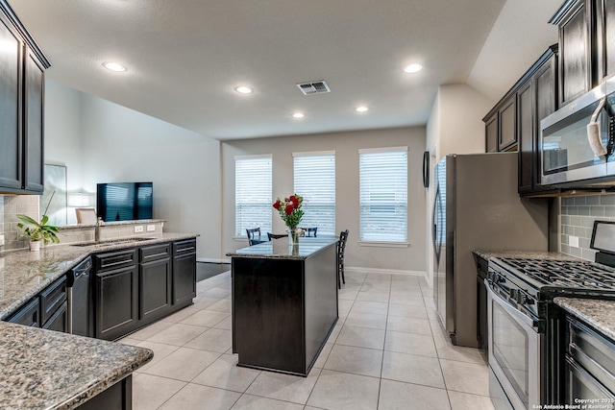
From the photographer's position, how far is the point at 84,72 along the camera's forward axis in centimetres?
321

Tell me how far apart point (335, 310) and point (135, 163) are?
652 cm

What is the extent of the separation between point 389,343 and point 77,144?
30.0 ft

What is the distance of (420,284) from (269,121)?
3734 millimetres

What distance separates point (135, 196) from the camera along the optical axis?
23.1ft

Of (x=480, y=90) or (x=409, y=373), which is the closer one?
(x=409, y=373)

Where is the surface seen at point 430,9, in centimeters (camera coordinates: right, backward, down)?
(91, -224, -144)

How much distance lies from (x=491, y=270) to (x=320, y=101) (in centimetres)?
303

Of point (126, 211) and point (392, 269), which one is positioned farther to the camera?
point (126, 211)

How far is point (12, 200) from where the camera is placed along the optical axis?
267cm

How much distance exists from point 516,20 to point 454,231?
1748 millimetres

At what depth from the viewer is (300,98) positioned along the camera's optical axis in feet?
13.4

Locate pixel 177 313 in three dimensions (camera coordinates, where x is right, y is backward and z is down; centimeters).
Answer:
(-162, -378, 135)

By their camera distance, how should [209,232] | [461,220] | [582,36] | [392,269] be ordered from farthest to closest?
[209,232] > [392,269] > [461,220] > [582,36]

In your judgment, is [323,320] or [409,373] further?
[323,320]

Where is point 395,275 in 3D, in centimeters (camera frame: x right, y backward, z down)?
(164, -566, 131)

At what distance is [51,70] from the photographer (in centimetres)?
319

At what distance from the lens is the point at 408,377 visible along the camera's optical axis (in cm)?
235

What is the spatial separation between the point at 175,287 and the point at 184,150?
167 inches

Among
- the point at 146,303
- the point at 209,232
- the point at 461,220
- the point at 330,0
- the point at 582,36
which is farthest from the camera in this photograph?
the point at 209,232

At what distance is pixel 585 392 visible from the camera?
3.87 ft

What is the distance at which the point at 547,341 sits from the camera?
1.38 m

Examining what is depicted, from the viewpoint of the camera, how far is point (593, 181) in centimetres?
156
